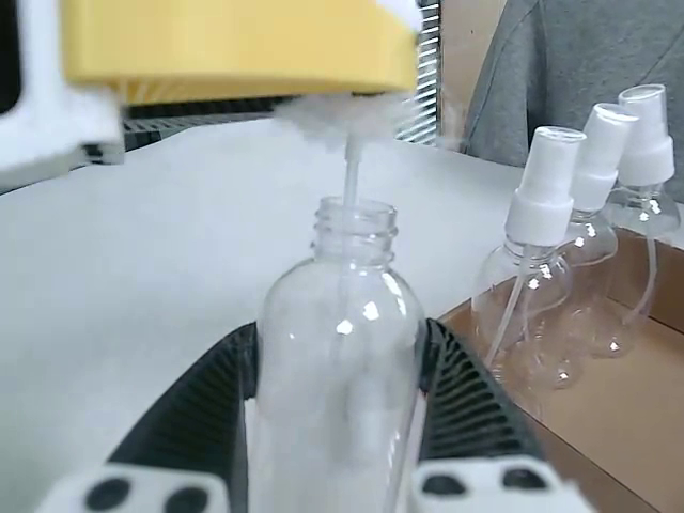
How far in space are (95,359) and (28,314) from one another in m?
0.090

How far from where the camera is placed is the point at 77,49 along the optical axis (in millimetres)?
60

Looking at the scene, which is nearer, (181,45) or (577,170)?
(181,45)

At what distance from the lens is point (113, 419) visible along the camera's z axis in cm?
26.9

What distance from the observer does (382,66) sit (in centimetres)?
7.9

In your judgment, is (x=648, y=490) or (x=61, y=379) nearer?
(x=648, y=490)

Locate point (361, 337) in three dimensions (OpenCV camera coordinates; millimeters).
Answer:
(2, 21, 126)

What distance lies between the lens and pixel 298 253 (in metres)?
0.398

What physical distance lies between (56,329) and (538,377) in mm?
318

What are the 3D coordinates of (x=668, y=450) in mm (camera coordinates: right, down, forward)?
(151, 93, 231)

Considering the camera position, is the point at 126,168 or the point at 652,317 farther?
the point at 126,168

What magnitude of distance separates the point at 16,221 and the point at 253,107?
1.594 ft

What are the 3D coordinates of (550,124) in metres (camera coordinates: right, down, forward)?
(0.194, -0.130, 0.474)

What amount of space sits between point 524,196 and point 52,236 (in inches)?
17.36

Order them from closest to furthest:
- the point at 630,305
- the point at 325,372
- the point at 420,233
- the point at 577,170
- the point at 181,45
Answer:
the point at 181,45
the point at 325,372
the point at 577,170
the point at 630,305
the point at 420,233

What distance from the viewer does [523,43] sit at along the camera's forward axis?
44.8 cm

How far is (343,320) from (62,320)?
0.304 meters

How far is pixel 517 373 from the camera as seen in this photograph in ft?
0.871

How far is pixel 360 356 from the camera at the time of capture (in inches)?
4.99

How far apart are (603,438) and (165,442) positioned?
228mm

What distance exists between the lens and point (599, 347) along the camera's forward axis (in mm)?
279

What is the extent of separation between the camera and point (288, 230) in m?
0.432

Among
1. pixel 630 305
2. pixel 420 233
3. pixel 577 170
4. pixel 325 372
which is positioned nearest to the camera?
pixel 325 372
